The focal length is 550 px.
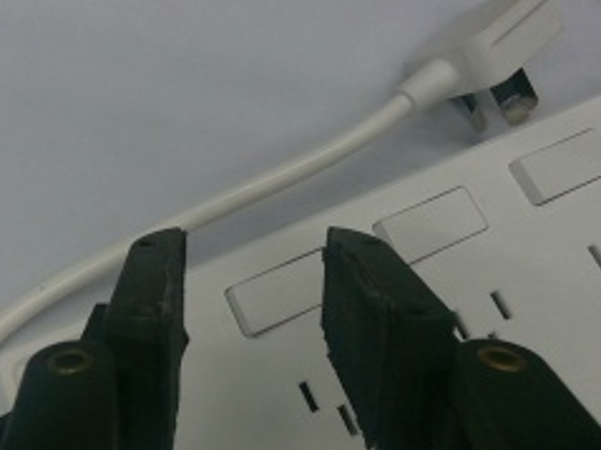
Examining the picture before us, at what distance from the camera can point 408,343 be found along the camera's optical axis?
0.08 metres

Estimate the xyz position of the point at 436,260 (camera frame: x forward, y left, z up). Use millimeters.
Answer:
(153, -35, -9)

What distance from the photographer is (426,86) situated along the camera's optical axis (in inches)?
6.67

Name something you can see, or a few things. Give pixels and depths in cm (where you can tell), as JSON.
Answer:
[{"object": "plug", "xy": [501, 26], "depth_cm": 16.4}, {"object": "power strip", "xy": [556, 267], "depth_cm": 15.8}, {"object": "short white cable", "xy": [179, 225]}]

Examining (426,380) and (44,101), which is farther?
(44,101)

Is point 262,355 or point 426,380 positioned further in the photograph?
point 262,355

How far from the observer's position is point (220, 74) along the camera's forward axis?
0.19 metres

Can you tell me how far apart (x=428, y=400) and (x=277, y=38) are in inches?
6.00

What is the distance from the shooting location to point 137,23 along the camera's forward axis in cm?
19.3

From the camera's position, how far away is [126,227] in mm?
170

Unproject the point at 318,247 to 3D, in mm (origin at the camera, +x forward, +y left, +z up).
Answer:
(150, -4, -6)

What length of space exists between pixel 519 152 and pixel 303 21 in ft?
0.29

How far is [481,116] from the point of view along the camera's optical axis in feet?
0.63

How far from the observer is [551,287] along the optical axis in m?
0.16

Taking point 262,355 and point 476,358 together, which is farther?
point 262,355

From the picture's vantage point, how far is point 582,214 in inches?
6.42

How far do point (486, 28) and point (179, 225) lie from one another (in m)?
0.10
